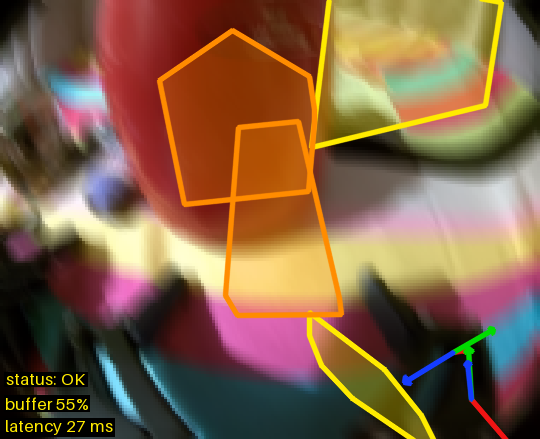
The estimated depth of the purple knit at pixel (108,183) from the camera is 120 mm.
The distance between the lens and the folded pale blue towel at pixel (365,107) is 166 mm.
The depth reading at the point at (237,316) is 93 mm.
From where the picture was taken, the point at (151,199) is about 95 mm away.
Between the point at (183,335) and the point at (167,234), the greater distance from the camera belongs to the point at (167,234).
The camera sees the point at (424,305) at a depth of 94 mm.
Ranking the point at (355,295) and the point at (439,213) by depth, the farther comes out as the point at (439,213).
